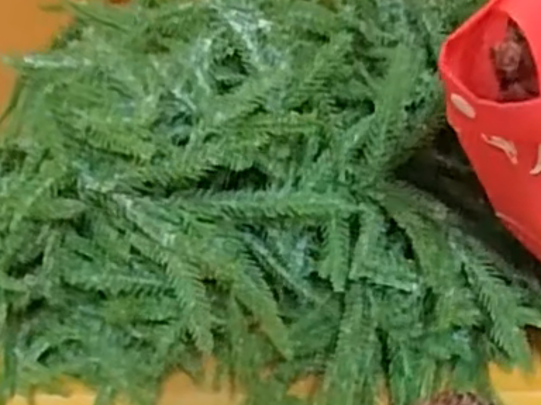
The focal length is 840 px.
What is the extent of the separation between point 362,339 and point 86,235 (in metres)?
0.147

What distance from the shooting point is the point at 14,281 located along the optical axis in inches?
17.36

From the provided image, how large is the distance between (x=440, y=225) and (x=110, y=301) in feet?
0.579

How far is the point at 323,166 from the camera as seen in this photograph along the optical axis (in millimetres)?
431

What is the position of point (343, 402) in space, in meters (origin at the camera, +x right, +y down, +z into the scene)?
(0.034, 0.096, 0.397)

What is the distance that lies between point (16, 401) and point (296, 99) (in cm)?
22.9

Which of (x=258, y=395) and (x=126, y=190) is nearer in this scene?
(x=126, y=190)

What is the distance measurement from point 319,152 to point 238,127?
46 mm

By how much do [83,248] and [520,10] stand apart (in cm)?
24.4

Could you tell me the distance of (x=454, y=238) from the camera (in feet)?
1.411

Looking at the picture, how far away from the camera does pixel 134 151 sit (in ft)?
1.268

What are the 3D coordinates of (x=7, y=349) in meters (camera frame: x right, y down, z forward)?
(-0.139, 0.080, 0.471)

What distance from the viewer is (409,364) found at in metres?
0.419

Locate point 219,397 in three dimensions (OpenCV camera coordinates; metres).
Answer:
(-0.028, 0.108, 0.466)

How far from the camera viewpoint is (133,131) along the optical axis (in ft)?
1.293

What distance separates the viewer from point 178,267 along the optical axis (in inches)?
15.45

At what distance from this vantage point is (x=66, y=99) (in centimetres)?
41.9

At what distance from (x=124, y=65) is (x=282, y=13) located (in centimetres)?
8.3

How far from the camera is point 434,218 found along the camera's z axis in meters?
0.442

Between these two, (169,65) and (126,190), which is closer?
(126,190)
